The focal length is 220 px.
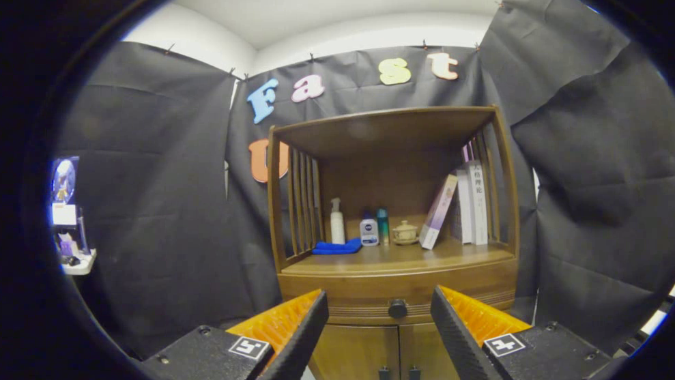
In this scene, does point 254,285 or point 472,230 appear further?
point 254,285

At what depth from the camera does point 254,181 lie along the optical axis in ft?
4.020

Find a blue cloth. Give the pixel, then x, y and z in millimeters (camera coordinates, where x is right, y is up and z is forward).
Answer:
(337, 248), at (-4, -200, 636)

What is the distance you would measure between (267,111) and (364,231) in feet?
3.697

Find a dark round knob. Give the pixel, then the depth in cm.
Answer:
[397,308], 34.5 cm

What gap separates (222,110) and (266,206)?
848 millimetres

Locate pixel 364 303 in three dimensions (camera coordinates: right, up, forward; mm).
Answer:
(47, -272, 401)

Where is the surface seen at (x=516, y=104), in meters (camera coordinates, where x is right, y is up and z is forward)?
(0.897, 0.552, 0.771)

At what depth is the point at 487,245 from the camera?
467 mm

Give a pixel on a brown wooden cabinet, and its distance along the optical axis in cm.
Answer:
[395,275], 39.5 cm

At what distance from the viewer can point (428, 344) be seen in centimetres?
33.3

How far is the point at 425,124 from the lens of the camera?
0.508m

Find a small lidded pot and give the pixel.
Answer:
(404, 232)

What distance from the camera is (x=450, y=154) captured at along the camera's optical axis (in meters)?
0.722

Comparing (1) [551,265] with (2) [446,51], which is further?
(2) [446,51]

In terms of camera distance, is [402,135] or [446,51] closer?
[402,135]

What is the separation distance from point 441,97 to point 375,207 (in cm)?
88.5

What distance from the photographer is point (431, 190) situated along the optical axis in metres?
0.730

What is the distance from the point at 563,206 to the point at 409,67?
1315 mm

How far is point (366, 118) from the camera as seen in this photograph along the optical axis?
481 millimetres

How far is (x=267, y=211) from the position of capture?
3.900 ft

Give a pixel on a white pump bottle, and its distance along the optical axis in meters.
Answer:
[336, 222], 0.760 meters
